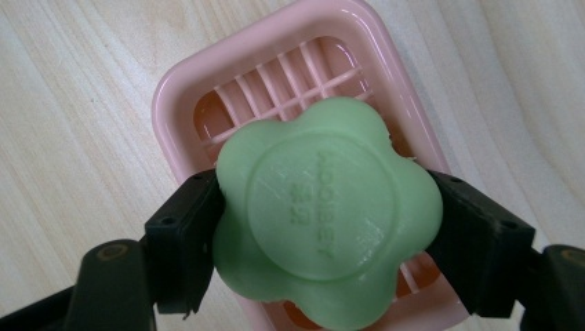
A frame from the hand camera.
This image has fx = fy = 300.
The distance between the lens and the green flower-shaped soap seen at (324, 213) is 0.069 metres.
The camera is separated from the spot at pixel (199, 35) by 0.131 metres.
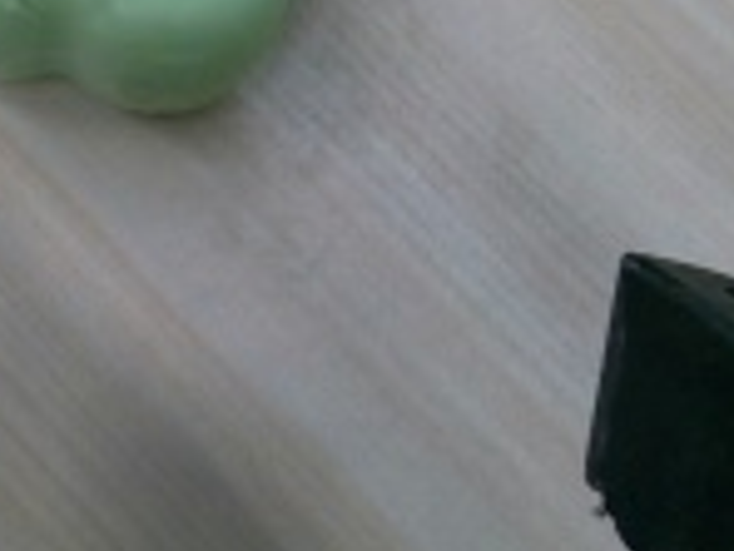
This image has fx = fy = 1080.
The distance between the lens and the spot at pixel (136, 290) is 0.147 metres.
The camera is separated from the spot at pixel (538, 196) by 0.164 metres.
